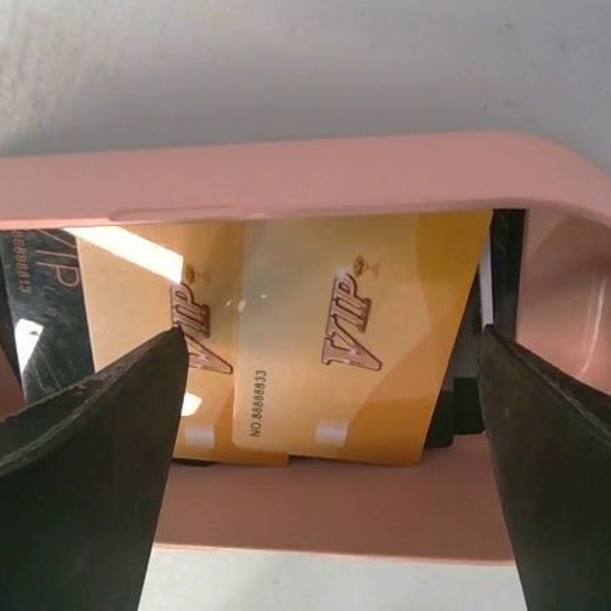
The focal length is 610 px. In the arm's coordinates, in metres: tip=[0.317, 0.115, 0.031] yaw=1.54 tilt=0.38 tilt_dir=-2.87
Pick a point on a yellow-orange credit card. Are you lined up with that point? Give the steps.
Yellow-orange credit card: at (358, 281)
Spot straight below the gripper: (331, 337)
Error right in the image ≈ 0.007 m
Error up in the image ≈ 0.016 m
Image right, in the arm's axes = (cos(yaw), sin(yaw)) = (cos(1.54), sin(1.54)) = (0.031, 1.000)
Image up, in the arm's axes = (-sin(yaw), cos(yaw)) = (-1.000, 0.031)
Move = error right * image right + error up * image up = 0.007 * (0.031, 1.000) + 0.016 * (-1.000, 0.031) = (-0.016, 0.007) m
Target = tip + move = (0.317, 0.115) + (-0.016, 0.007) = (0.301, 0.122) m
Distance to move = sqrt((-0.016)^2 + 0.007^2) = 0.017 m
Lined up (within 0.02 m)? 0.017 < 0.02, so yes
